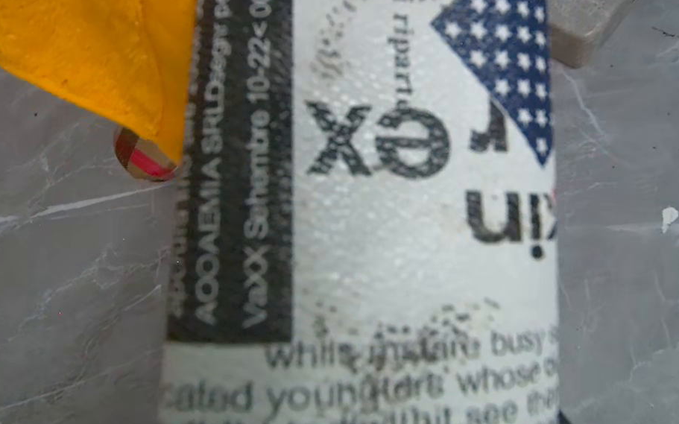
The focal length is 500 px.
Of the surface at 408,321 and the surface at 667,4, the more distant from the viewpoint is the surface at 667,4.
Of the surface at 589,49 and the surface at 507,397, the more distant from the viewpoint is the surface at 589,49.
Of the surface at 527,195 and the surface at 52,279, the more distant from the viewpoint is the surface at 52,279.
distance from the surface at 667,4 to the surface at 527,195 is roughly 29.5 centimetres
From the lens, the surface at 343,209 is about 6.9 centimetres away.
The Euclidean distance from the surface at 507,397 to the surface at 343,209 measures 3.3 centimetres.
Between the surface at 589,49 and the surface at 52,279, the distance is 38.0 centimetres.
